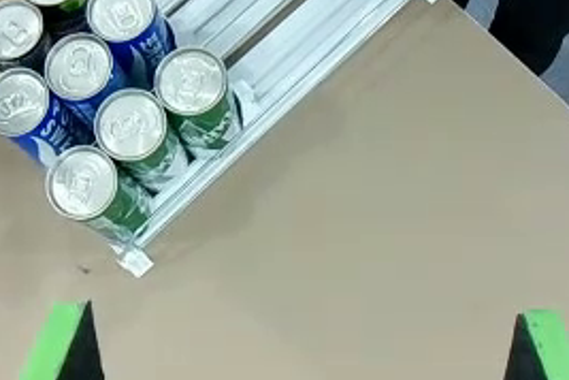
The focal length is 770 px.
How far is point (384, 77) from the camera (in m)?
0.681
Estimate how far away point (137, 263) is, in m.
0.625
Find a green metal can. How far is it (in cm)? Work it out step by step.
Pixel: (133, 129)
Endpoints: (120, 162), (165, 117)
Apparent span = √((165 − 120)² + (162 − 117)²) = 64 px
Real span ≈ 4.5 cm
Depth = focal length × real span / apparent span = 770 × 4.5 / 64 = 54.1 cm
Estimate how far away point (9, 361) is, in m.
0.615
